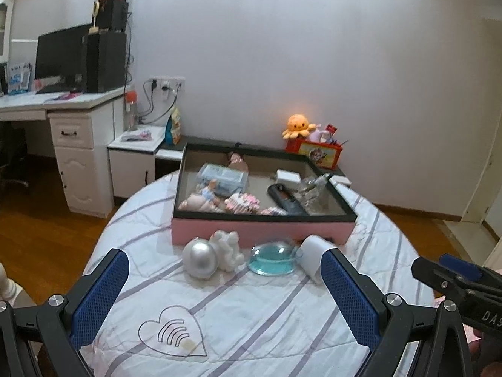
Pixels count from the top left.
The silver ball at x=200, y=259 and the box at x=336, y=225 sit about 21 cm from each other.
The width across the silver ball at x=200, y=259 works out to 4 cm.
